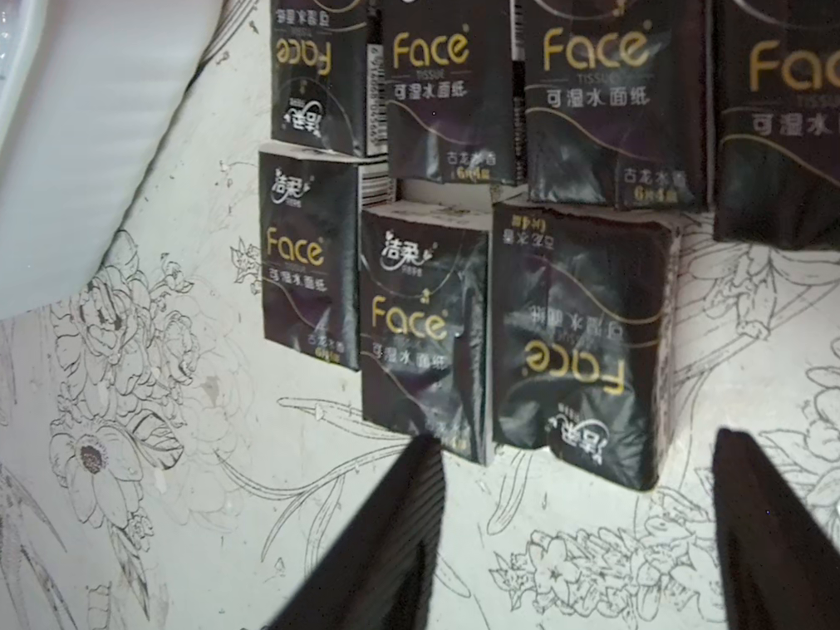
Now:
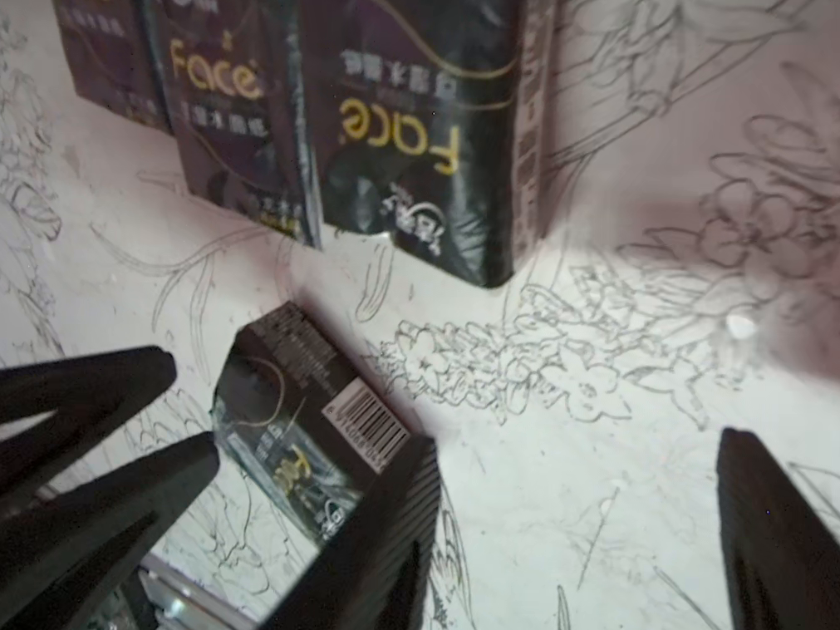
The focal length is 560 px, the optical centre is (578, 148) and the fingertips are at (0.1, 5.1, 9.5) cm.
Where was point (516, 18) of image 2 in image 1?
[662, 279]
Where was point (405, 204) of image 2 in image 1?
[571, 421]
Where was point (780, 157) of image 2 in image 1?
out of view
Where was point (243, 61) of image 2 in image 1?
[437, 311]
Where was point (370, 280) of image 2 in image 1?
[504, 491]
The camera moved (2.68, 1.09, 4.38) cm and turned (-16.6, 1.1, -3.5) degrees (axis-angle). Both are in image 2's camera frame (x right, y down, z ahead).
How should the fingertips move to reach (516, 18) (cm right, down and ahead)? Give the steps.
Same point in image 1: (662, 279)
Lens distortion: small
With the camera's turn undone = (662, 279) rotated by (16.6, -1.1, 3.5) degrees = (646, 119)
Shift in x = 646 − 516 = 130 px
Pixels from centre = 646 − 578 = 68 px
Depth = (focal length × move right − pixels from centre × move ahead) / shift = (560 × 2.68 − 68 × 4.38) / 130 = (1500.8 − 297.84) / 130 = 1202.96 / 130 = 9.3 cm
Right of the camera = (x − centre x) × depth / focal length = (516 − 578) × 9.3 / 560 = -1.0 cm
Down from the camera = (y − centre y) × depth / focal length = (18 − 148) × 9.3 / 560 = -2.2 cm
Offset = (right, down, depth) − fingertips = (-1.0, -2.2, 9.3) − (0.1, 5.1, 9.5) = (-1.1, -7.3, -0.2) cm
Is that point where the fingertips would close? no
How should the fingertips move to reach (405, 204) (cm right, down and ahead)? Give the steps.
Same point in image 1: (571, 421)
Lens distortion: small
With the camera's turn undone = (571, 421) rotated by (16.6, -1.1, 3.5) degrees = (551, 240)
Shift in x = 551 − 405 = 146 px
Pixels from centre = 551 − 578 = -27 px
Depth = (focal length × move right − pixels from centre × move ahead) / shift = (560 × 2.68 − (-27) × 4.38) / 146 = (1500.8 − (-118.26)) / 146 = 1619.06 / 146 = 11.1 cm
Right of the camera = (x − centre x) × depth / focal length = (405 − 578) × 11.1 / 560 = -3.4 cm
Down from the camera = (y − centre y) × depth / focal length = (204 − 148) × 11.1 / 560 = 1.1 cm
Offset = (right, down, depth) − fingertips = (-3.4, 1.1, 11.1) − (0.1, 5.1, 9.5) = (-3.5, -4.0, 1.6) cm
Is that point where the fingertips would close? no
